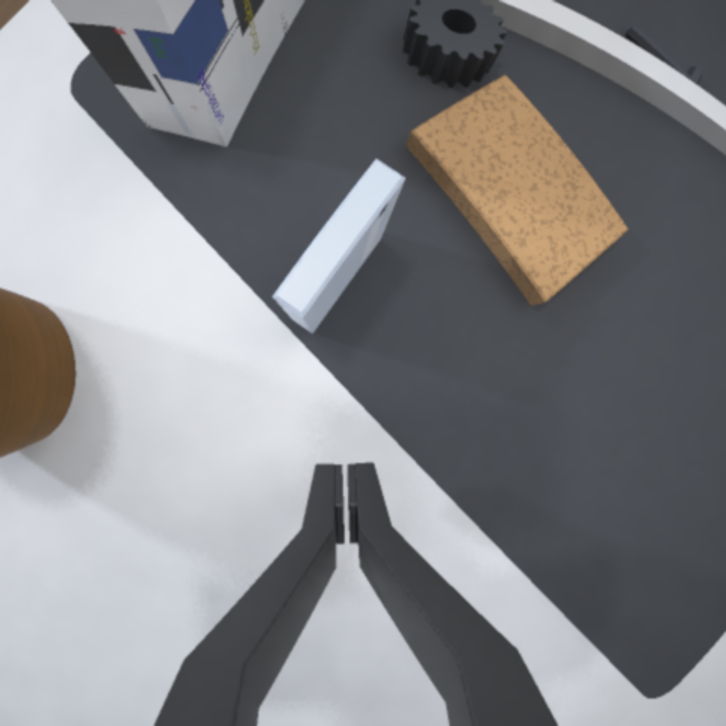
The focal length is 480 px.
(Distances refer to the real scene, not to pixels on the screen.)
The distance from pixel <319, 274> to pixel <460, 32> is 123 mm.
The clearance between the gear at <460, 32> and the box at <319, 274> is 63 mm.
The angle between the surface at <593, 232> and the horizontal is 0 degrees.
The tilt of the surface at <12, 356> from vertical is 2 degrees.
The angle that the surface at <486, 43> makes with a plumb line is 88 degrees.
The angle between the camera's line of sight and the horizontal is 86 degrees.
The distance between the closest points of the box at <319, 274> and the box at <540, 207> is 28 mm.
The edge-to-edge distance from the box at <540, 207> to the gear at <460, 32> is 6 mm.
